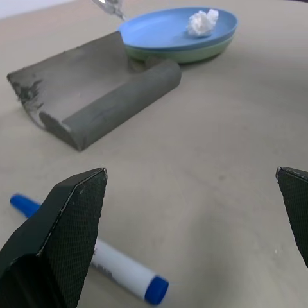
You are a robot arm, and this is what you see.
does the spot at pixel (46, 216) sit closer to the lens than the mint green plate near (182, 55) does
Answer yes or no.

Yes

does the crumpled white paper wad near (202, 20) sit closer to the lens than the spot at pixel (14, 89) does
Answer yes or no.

No

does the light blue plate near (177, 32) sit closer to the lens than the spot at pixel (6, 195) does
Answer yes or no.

No

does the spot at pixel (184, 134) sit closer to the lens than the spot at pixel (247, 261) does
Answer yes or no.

No

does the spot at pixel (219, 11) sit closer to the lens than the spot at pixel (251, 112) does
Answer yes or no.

No

